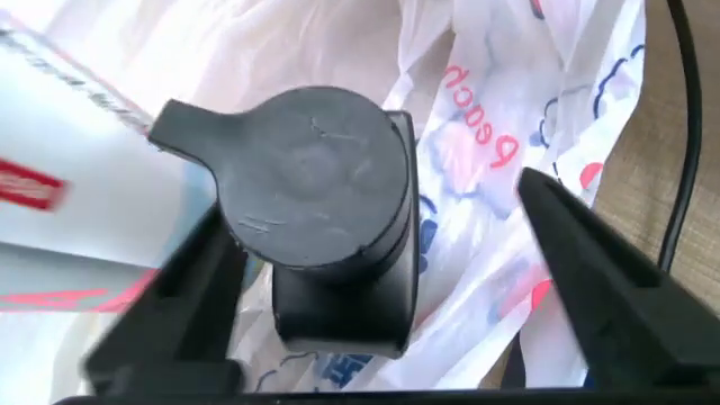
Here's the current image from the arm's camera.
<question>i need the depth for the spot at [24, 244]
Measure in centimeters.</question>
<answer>8 centimeters</answer>
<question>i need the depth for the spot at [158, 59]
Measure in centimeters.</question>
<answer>23 centimeters</answer>
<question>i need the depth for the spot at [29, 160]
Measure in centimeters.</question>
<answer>8 centimeters</answer>
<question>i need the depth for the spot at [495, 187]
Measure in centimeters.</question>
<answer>17 centimeters</answer>
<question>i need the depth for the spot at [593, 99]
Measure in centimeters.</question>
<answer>14 centimeters</answer>
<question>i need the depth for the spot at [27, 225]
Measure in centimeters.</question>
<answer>8 centimeters</answer>
